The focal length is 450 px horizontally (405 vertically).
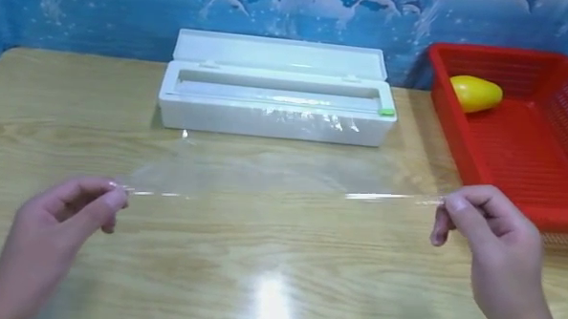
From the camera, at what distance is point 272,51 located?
2.305 feet

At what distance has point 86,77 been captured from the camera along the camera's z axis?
707 millimetres

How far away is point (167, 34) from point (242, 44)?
0.431ft

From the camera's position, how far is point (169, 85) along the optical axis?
25.27 inches

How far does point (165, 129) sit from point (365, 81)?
0.320 meters

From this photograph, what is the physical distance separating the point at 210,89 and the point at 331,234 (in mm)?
281

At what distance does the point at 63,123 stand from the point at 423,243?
54.2 cm

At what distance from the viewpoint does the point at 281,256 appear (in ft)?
1.931

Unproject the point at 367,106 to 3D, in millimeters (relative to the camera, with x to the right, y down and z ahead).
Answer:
(124, -89, 677)

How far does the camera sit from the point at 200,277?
0.557 meters

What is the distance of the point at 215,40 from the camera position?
69.4 centimetres

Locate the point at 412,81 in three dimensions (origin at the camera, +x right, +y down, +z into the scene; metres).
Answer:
(0.233, -0.157, 0.815)

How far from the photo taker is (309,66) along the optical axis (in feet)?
2.302

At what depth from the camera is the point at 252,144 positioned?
27.49 inches

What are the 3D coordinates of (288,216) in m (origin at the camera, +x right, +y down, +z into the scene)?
(0.006, 0.081, 0.623)

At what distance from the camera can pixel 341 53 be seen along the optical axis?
0.724 metres

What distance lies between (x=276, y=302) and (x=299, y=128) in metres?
0.266

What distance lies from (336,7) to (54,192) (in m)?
0.490
